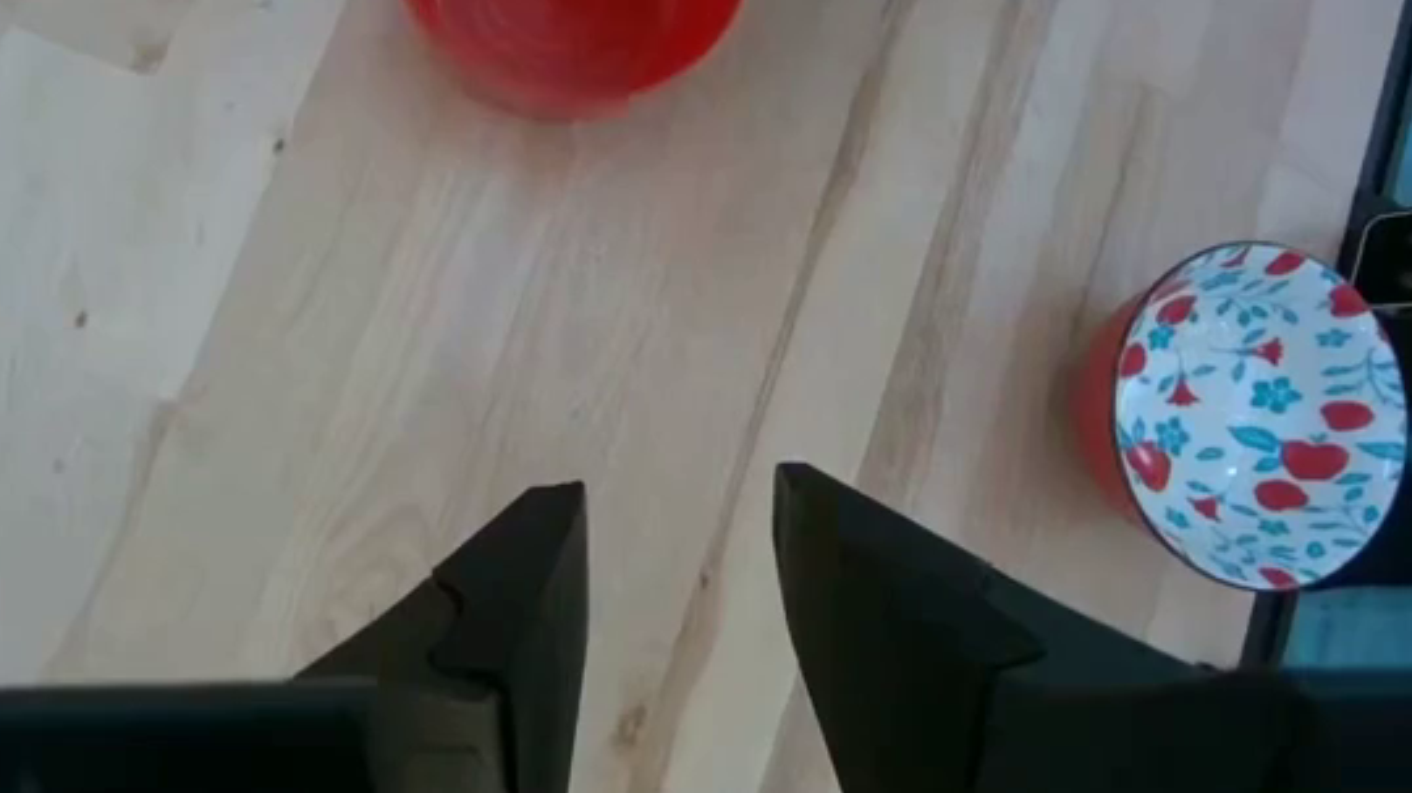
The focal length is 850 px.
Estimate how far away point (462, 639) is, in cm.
6.4
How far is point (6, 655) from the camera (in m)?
0.260
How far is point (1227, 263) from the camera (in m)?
0.293
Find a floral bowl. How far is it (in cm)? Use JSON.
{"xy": [1243, 375], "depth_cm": 32.9}
